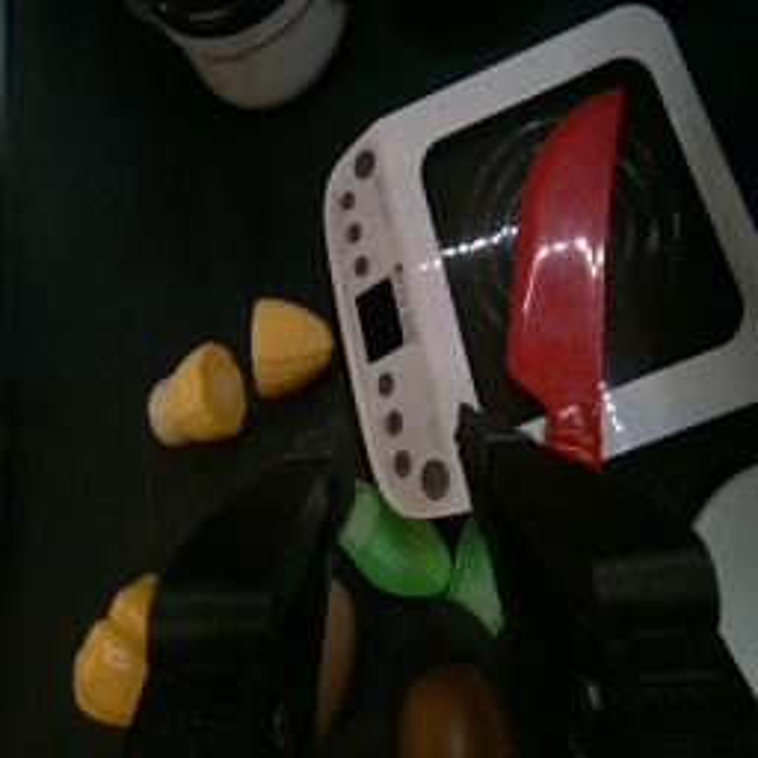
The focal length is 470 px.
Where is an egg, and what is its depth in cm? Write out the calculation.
Pixel: (448, 712)
Edges: (401, 710), (501, 710)
Apparent size = 501 − 401 = 100 px
Actual size ≈ 4.1 cm
Depth = focal length × actual size ÷ apparent size = 470 × 4.1 ÷ 100 = 19.3 cm
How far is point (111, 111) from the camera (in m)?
0.331
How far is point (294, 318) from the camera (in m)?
0.239
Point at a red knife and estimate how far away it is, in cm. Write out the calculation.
Pixel: (558, 324)
Edges: (514, 272), (603, 278)
Apparent size = √((603 − 514)² + (278 − 272)²) = 89 px
Actual size ≈ 3.9 cm
Depth = focal length × actual size ÷ apparent size = 470 × 3.9 ÷ 89 = 20.6 cm
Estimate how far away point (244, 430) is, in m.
0.261
